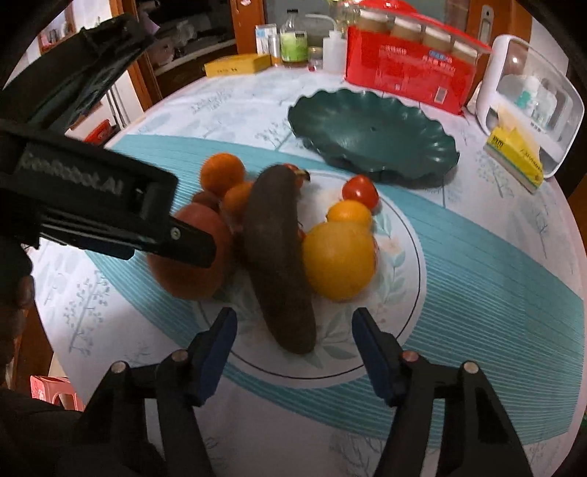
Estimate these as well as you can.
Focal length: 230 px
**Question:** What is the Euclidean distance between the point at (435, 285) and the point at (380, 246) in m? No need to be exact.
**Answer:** 0.06 metres

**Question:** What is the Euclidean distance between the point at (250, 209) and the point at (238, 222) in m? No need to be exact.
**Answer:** 0.03 metres

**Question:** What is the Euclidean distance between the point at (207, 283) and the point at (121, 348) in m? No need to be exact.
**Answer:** 0.12 metres

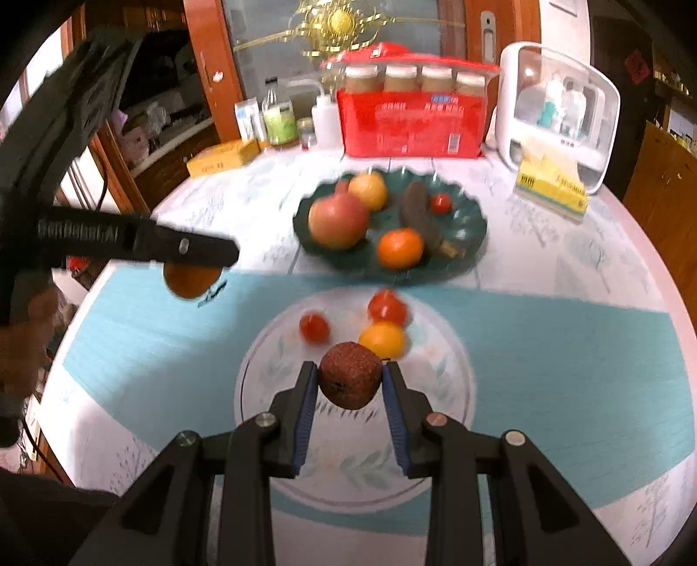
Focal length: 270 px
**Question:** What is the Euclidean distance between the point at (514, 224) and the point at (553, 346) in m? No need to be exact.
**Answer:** 0.19 metres

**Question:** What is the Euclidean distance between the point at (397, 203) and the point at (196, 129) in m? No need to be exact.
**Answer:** 1.72 metres

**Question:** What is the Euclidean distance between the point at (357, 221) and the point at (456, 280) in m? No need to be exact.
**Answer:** 0.12 metres

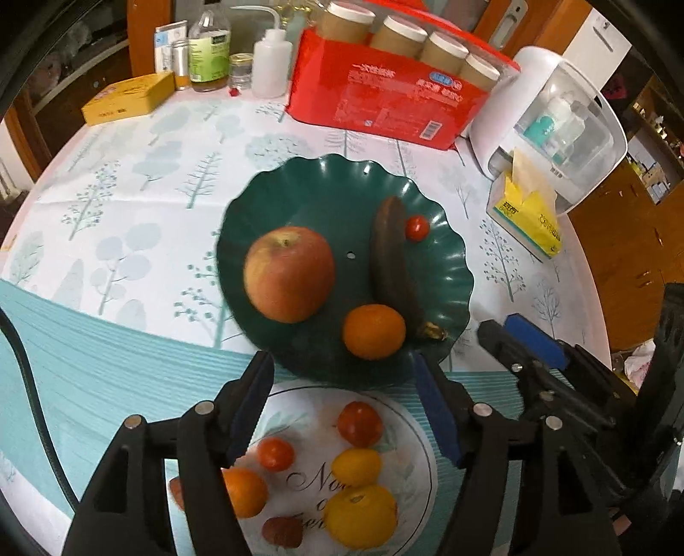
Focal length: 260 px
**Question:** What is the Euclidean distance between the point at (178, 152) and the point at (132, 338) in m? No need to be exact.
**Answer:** 0.24 metres

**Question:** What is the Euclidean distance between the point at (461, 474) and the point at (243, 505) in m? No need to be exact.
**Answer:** 0.19 metres

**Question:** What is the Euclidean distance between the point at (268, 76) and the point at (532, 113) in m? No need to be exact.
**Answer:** 0.49 metres

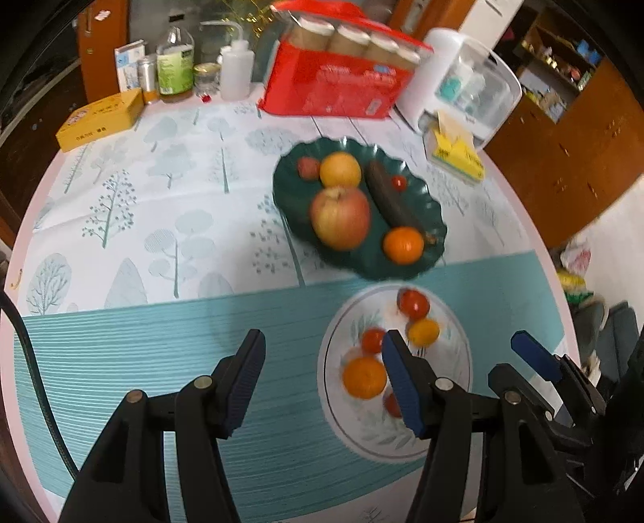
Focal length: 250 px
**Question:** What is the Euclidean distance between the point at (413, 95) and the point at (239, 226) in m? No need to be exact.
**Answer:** 0.49 metres

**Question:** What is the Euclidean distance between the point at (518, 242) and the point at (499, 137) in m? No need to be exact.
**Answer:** 1.72 metres

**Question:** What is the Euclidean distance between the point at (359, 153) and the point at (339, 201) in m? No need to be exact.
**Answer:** 0.17 metres

